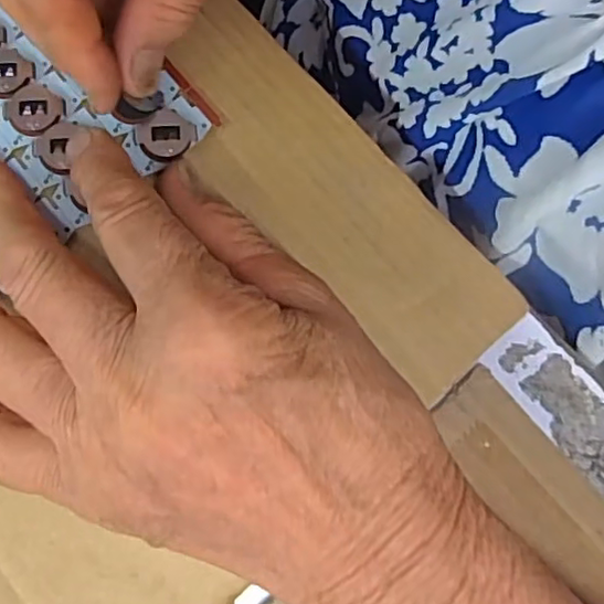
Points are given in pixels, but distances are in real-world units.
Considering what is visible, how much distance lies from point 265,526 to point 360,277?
3.62 inches

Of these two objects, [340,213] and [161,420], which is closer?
[161,420]

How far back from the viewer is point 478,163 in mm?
247

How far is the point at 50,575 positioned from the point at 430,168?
0.20 meters

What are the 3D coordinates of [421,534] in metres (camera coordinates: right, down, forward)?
(0.024, 0.051, 0.173)

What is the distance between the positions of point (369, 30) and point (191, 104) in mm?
95

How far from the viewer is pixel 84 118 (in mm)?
211

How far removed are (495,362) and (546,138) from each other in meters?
0.08

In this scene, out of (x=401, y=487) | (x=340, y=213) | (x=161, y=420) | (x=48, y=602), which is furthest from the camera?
(x=340, y=213)

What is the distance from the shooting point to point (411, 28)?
25.6 cm

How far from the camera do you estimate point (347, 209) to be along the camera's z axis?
231 millimetres

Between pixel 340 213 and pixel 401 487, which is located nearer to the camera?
pixel 401 487

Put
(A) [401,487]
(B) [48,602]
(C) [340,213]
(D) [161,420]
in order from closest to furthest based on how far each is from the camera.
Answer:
(D) [161,420] < (A) [401,487] < (B) [48,602] < (C) [340,213]

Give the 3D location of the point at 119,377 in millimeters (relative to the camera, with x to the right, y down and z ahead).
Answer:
(-44, 16, 152)

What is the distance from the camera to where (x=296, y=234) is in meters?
0.23

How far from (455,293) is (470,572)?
9.2 centimetres

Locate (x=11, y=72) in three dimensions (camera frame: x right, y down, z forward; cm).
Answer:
(-10.1, -8.0, 20.2)

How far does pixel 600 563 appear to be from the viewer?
0.780ft

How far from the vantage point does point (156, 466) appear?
0.16 m

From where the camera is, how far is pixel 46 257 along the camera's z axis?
0.531 feet

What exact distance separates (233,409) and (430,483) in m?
0.06

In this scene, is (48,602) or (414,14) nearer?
(48,602)

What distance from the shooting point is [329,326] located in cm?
17.5
